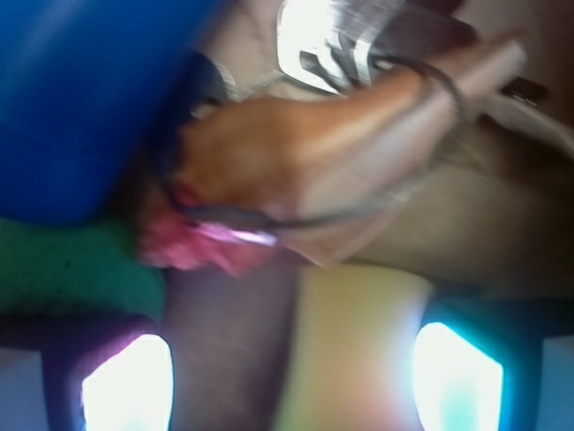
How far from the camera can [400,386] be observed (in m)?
0.086

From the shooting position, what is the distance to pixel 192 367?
7.9 centimetres

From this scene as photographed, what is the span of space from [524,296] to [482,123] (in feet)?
0.165

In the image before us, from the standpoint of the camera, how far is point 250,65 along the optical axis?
0.067 m

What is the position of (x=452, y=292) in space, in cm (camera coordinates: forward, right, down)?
(8.3, 4.5, 2.1)

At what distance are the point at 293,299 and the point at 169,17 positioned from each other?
2.52 inches

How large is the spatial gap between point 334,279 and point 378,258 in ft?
0.041

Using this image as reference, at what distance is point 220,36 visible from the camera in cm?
6.5

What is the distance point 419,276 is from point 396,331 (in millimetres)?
16

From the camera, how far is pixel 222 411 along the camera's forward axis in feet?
0.274

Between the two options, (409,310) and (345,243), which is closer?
(345,243)

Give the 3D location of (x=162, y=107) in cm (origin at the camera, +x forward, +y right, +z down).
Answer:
(6.5, -2.6, -2.3)

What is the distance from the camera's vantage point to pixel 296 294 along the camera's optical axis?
79mm

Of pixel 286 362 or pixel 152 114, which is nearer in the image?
pixel 152 114

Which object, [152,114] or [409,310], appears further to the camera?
[409,310]

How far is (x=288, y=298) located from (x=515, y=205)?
63mm

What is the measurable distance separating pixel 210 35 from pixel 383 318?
0.262 feet

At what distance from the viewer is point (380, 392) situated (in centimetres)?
8.6

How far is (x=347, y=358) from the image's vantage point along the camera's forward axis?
84 mm

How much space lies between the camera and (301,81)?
68mm

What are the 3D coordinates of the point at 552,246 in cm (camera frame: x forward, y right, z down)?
(8.0, 7.1, 0.8)
